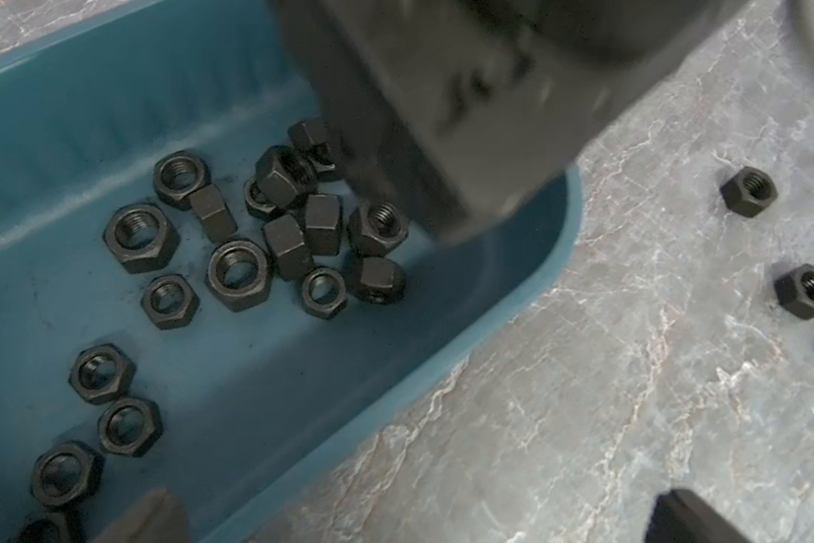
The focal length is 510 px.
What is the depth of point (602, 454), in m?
0.204
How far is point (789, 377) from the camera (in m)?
0.226
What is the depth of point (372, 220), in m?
0.207
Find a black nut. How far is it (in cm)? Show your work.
Position in the image: (100, 377)
Edges: (79, 355), (123, 394)
Size in pixels = sqrt((123 - 79)^2 + (394 - 355)^2) = 59 px
Real size ≈ 2.1 cm
Distance = focal length * real size / size in pixels = 510 * 2.1 / 59 = 18.2 cm
